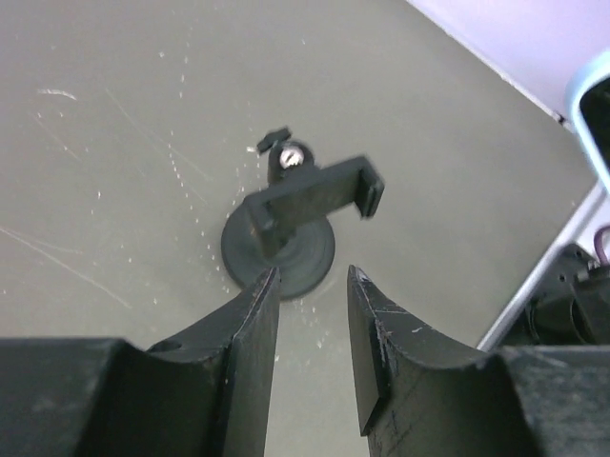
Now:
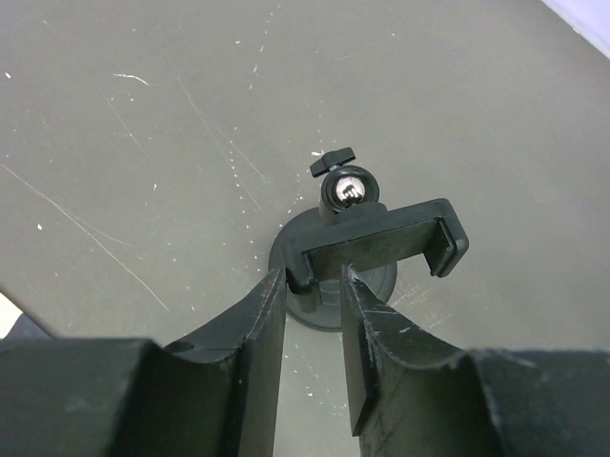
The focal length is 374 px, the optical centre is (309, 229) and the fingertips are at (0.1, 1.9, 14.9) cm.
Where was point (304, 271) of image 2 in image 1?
[264, 219]
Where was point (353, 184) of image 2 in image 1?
[293, 152]
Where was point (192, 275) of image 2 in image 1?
[149, 272]
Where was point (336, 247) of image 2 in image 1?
[289, 197]
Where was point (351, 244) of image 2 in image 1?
[299, 194]
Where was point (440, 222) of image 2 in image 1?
[361, 173]
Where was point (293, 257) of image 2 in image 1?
[255, 208]
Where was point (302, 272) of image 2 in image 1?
[262, 220]
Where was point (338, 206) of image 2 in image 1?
[283, 171]
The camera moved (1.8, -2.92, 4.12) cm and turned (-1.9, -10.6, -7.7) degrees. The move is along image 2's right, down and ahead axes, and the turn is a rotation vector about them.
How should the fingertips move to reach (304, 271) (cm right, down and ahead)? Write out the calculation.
In image 1: (264, 219)
Lens distortion: small
Without the rotation = (264, 219) rotated by (1.9, 10.6, 7.7) degrees = (336, 205)
Disparity in y = 205 - 271 = -66 px
Pixels from centre = 205 - 229 = -24 px
Depth = (focal length · move down - pixels from centre · move ahead) / disparity = (374 · (-2.92) - (-24) · 4.12) / (-66) = (-1092.08 - (-98.88)) / (-66) = -993.2 / (-66) = 15.0 cm
Right of the camera = (x - centre x) · depth / focal length = (304 - 309) · 15.0 / 374 = -0.2 cm
Down from the camera = (y - centre y) · depth / focal length = (271 - 229) · 15.0 / 374 = 1.7 cm
From the fingertips = (right, down, depth) - fingertips = (-0.2, 1.7, 15.0) - (0.1, 1.9, 14.9) = (-0.3, -0.2, 0.1) cm
Between the fingers? yes
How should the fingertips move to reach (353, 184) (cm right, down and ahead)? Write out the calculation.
In image 1: (293, 152)
Lens distortion: small
Without the rotation = (293, 152) rotated by (1.9, 10.6, 7.7) degrees = (374, 141)
Disparity in y = 141 - 184 = -43 px
Pixels from centre = 141 - 229 = -88 px
Depth = (focal length · move down - pixels from centre · move ahead) / disparity = (374 · (-2.92) - (-88) · 4.12) / (-43) = (-1092.08 - (-362.56)) / (-43) = -729.52 / (-43) = 17.0 cm
Right of the camera = (x - centre x) · depth / focal length = (353 - 309) · 17.0 / 374 = 2.0 cm
Down from the camera = (y - centre y) · depth / focal length = (184 - 229) · 17.0 / 374 = -2.0 cm
From the fingertips = (right, down, depth) - fingertips = (2.0, -2.0, 17.0) - (0.1, 1.9, 14.9) = (1.9, -3.9, 2.1) cm
Between the fingers? no
